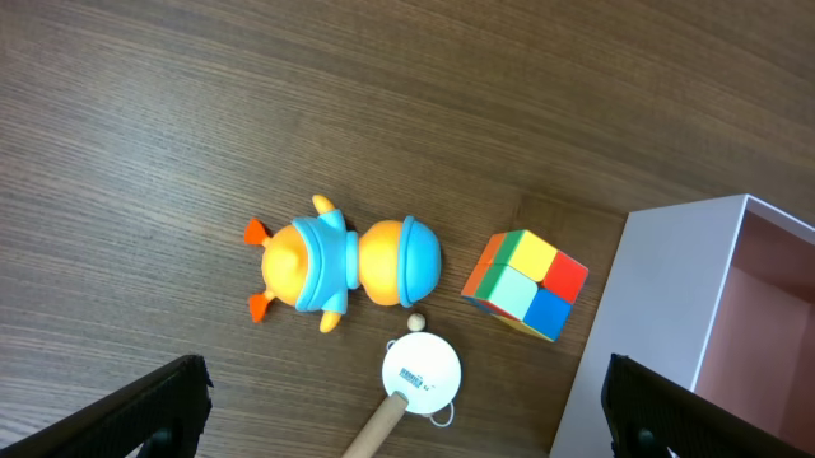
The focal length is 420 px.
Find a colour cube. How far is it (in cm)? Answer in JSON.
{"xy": [527, 279], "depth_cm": 24.3}
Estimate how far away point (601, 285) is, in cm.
30.9
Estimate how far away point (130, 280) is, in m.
0.25
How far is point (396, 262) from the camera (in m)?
0.23
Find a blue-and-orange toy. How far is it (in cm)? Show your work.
Position in the image: (321, 260)
Edges: (262, 267), (439, 256)
Size in the image = √((439 − 262)² + (267 − 256)²) = 177 px
Actual size ≈ 9.9 cm
Distance = focal length × actual size ÷ size in the image = 420 × 9.9 ÷ 177 = 23.5 cm
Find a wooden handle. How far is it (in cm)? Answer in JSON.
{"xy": [389, 414], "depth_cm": 25.5}
